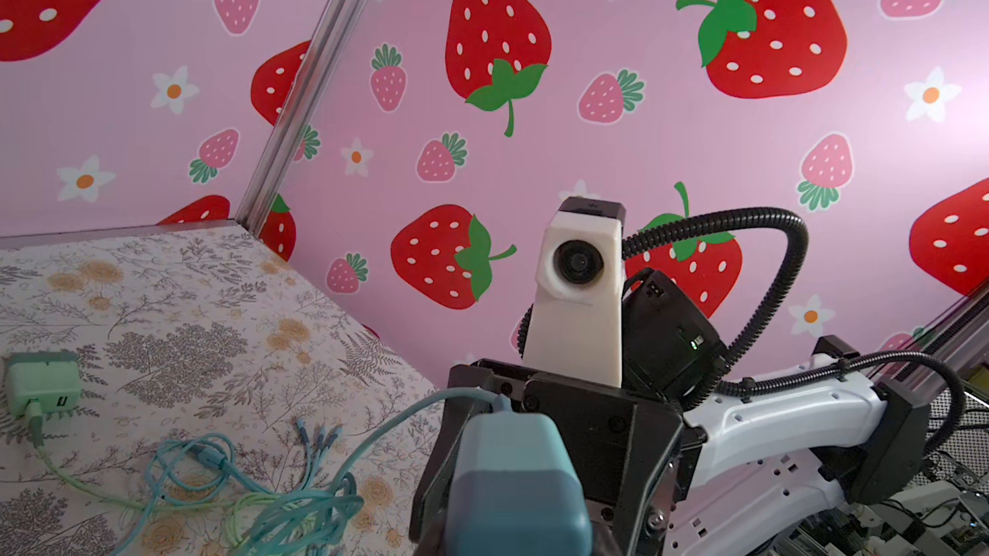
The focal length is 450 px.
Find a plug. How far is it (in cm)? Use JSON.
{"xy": [41, 382], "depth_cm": 37.9}
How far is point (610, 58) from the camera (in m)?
0.663
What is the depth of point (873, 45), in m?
0.591
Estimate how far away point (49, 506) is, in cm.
34.1
